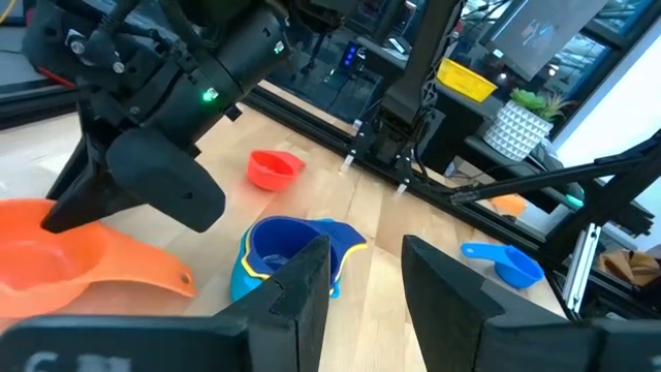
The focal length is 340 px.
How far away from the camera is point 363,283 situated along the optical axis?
36.6 centimetres

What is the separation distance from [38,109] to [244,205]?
0.23 metres

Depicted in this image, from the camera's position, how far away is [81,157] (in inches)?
8.50

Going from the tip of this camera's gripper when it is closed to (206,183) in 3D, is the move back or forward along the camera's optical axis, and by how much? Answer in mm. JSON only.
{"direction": "forward", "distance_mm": 83}

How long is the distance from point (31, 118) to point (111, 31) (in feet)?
0.79

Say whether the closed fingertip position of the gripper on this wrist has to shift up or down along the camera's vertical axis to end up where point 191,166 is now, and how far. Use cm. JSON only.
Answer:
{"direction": "up", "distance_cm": 3.2}

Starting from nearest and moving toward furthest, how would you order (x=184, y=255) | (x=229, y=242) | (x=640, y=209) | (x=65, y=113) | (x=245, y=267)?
1. (x=245, y=267)
2. (x=184, y=255)
3. (x=229, y=242)
4. (x=65, y=113)
5. (x=640, y=209)

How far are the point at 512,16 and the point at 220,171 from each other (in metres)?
0.76

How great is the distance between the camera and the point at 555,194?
2.788ft

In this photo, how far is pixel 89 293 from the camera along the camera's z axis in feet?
0.77

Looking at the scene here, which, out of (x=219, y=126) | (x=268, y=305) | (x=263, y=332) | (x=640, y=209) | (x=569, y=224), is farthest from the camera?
(x=640, y=209)

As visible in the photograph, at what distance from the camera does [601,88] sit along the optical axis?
285.8 cm

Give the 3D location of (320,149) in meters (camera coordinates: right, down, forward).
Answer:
(-0.023, -0.071, 0.592)

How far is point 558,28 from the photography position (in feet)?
3.18

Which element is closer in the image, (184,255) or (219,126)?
(184,255)

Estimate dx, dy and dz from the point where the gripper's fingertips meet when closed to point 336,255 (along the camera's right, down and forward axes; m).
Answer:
(-0.008, 0.038, 0.176)

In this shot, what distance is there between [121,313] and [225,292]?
0.08 metres

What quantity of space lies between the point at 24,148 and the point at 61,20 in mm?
207

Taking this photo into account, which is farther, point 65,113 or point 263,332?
point 65,113

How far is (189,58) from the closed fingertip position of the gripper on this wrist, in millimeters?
162

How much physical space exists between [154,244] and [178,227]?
0.098ft

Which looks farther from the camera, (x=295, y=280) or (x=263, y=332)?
(x=295, y=280)

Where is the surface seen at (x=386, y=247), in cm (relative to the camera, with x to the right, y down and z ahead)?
(7.0, 7.7, 44.1)

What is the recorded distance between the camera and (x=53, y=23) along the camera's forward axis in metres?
0.17

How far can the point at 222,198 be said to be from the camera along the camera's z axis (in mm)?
203

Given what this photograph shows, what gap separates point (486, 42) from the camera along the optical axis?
0.79 m

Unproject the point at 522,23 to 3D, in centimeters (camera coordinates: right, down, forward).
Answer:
(46.3, -40.8, 81.1)
